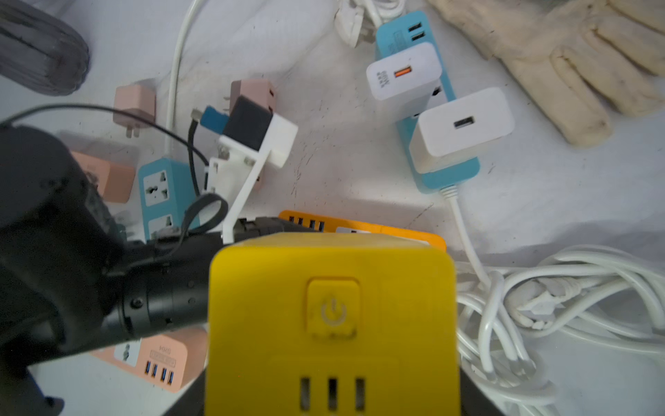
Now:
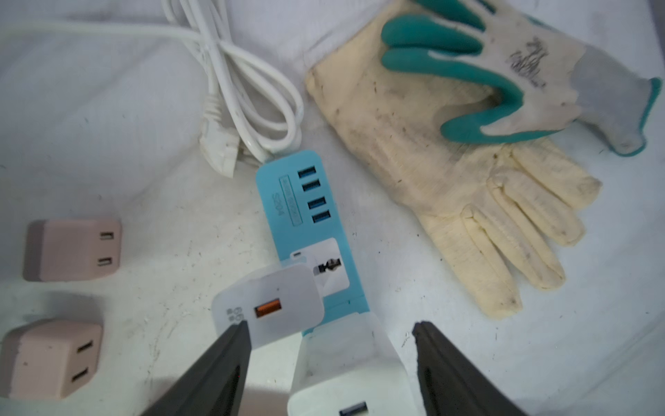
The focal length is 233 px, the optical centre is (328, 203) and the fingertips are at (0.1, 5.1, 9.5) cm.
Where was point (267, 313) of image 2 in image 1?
[402, 74]
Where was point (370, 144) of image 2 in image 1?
[465, 6]
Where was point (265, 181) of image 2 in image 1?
[383, 35]
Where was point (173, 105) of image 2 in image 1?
[309, 8]
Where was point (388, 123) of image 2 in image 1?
out of view
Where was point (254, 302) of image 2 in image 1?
[393, 68]
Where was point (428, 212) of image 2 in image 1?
[518, 56]
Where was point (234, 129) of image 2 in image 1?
[359, 6]
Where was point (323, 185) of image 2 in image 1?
[427, 36]
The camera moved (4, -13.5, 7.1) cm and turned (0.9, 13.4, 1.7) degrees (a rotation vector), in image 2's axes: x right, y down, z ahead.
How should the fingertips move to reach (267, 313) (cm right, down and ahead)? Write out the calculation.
Same point in image 1: (402, 74)
Lens distortion: small, but non-square pixels can throw off triangulation
Depth by eye ≈ 11.0 cm
Right of the camera ≈ -2.9 cm
Down from the camera ≈ 4.8 cm
Offset = (right, down, depth) - fingertips = (-2.9, 4.8, 11.0) - (0.1, 5.1, 9.5) = (-3.0, -0.3, 1.5) cm
Would closing now pinch that exact spot? maybe
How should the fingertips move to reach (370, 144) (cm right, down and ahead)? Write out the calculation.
Same point in image 1: (465, 6)
Lens distortion: small, but non-square pixels can throw off triangulation
Depth by eye ≈ 18.5 cm
Right of the camera ≈ 3.3 cm
Down from the camera ≈ -4.4 cm
Offset = (right, down, depth) - fingertips = (3.3, -4.4, 18.5) - (0.1, 5.1, 9.5) = (3.2, -9.5, 9.0) cm
Would closing now pinch that exact spot? no
